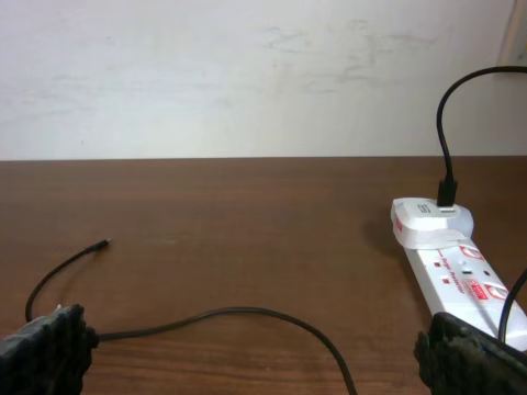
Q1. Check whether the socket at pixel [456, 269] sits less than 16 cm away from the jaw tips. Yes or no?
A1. no

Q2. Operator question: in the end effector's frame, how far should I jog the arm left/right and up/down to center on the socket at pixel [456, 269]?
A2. right 17.9 cm and down 12.4 cm

